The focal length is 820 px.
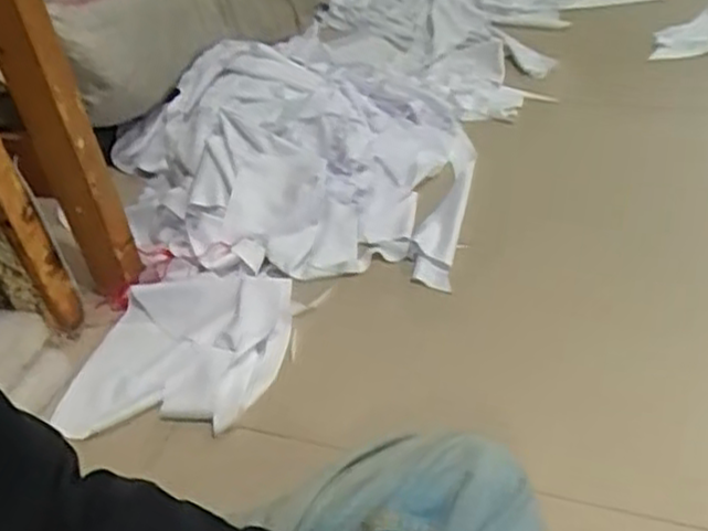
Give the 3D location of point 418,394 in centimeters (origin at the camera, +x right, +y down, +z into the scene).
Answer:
(5.3, 10.7, 67.6)

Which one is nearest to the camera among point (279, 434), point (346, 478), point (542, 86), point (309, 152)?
point (346, 478)

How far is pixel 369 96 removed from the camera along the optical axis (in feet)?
3.24

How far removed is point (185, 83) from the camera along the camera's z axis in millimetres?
1044

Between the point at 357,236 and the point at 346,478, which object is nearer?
the point at 346,478

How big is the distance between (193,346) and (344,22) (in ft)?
2.37

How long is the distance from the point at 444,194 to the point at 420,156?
2.90 inches

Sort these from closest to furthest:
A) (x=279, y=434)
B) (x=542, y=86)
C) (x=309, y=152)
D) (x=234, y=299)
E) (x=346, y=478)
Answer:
(x=346, y=478) → (x=279, y=434) → (x=234, y=299) → (x=309, y=152) → (x=542, y=86)

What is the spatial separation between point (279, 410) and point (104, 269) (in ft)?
0.84

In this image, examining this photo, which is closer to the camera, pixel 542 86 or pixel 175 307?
pixel 175 307

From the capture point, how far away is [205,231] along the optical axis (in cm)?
83.0

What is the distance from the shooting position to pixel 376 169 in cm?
88.7

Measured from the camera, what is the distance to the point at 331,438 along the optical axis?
645mm

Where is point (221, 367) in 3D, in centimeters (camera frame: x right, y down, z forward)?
(-11.2, 8.6, 69.6)

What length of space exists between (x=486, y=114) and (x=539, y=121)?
10.0 cm

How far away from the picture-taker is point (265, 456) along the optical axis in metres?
0.65

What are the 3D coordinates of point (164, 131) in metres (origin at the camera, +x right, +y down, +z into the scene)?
(-0.234, -0.165, 1.022)

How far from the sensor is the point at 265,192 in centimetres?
85.5

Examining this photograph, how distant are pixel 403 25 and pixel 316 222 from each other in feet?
1.58

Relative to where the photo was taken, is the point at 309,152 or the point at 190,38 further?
the point at 190,38

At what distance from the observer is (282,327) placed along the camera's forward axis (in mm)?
733

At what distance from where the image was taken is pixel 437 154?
91.9 cm

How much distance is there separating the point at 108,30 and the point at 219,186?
245mm
